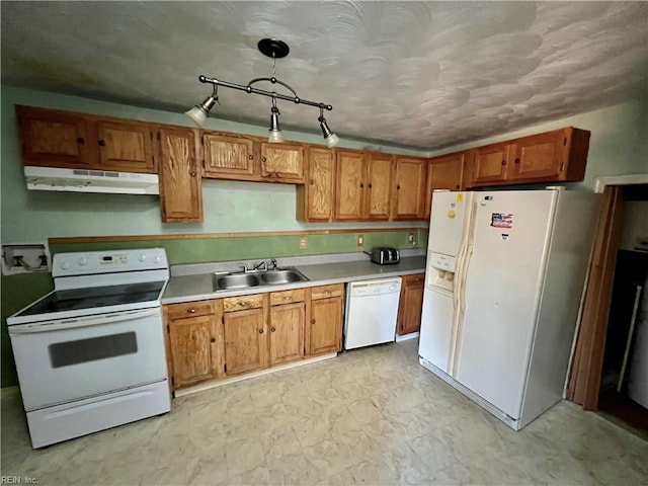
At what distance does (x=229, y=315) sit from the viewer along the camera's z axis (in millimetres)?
2234

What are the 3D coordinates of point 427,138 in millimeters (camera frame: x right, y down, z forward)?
(1174, -1186, 2953)

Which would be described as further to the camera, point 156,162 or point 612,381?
point 612,381

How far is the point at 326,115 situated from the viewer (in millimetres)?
2307

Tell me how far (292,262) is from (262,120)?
1512 mm

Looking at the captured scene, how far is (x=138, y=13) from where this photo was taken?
1.13 metres

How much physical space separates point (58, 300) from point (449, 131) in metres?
3.64

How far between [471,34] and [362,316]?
2.39m

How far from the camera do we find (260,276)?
2779 millimetres

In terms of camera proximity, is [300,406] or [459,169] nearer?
[300,406]

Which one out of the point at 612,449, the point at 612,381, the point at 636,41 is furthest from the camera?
the point at 612,381

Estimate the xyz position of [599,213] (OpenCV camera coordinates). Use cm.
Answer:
(216, -23, 204)

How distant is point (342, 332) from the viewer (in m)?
2.83

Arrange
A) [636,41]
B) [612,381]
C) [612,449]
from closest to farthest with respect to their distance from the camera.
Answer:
[636,41] → [612,449] → [612,381]

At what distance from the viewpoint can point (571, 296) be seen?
6.77 feet

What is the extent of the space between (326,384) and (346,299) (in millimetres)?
816

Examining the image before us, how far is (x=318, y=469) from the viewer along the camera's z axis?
5.40ft

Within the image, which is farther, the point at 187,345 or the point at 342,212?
the point at 342,212

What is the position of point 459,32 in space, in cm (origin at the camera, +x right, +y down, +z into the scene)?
(62, -96, 119)

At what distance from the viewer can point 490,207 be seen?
205cm

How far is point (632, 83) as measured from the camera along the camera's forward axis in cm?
163

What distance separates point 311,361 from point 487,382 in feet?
5.20

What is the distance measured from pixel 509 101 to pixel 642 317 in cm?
225
